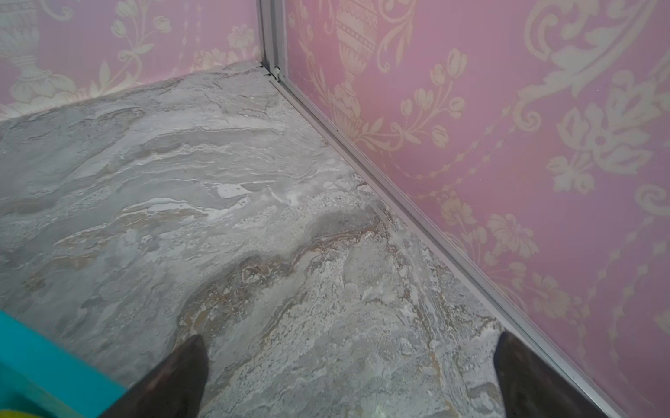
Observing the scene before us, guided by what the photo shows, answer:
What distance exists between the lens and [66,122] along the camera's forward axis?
1.234 ft

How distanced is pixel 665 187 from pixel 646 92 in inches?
2.41

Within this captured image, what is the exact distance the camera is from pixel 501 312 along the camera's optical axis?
28.4cm

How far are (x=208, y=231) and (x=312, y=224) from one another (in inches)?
4.08

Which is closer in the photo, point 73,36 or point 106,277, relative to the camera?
point 106,277

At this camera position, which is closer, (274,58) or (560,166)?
(560,166)

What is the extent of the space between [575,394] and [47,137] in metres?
0.510

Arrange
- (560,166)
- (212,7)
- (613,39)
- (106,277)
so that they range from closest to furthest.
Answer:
(613,39) → (560,166) → (106,277) → (212,7)

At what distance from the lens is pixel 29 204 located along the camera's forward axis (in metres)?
0.305

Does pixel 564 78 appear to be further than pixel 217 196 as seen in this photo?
No

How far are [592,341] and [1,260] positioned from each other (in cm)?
53.2

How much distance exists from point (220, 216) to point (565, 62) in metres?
0.327

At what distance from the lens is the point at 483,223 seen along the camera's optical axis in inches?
12.47

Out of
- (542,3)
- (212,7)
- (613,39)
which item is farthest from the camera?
(212,7)

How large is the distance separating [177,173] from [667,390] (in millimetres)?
496

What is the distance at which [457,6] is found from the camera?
0.239 meters

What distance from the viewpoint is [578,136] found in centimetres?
21.0

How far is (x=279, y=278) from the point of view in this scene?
279 millimetres

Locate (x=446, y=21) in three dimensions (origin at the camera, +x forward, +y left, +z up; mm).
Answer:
(254, -103, 164)

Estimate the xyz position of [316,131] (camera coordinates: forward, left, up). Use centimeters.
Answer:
(40.5, 2.6, 10.4)

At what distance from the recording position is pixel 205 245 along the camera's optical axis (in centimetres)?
29.4

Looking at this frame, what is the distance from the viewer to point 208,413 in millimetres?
220

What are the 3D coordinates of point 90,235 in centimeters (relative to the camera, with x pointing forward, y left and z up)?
(29.1, 23.2, -2.2)
